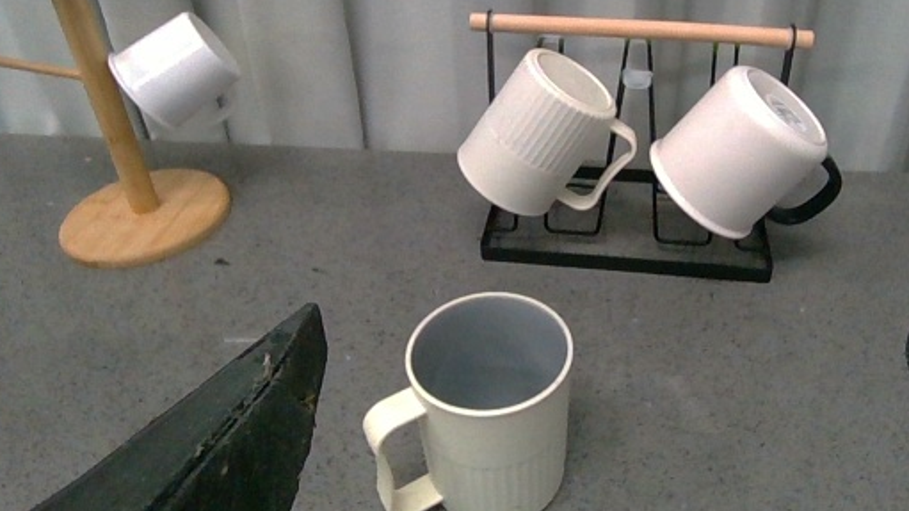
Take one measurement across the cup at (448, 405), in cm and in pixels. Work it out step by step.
Real span ≈ 8.9 cm
Edge pixels: (381, 401), (565, 414)
Span in the image = √((565 − 381)² + (414 − 401)²) = 184 px
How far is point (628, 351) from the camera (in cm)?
47.8
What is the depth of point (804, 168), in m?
0.461
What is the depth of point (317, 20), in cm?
64.0
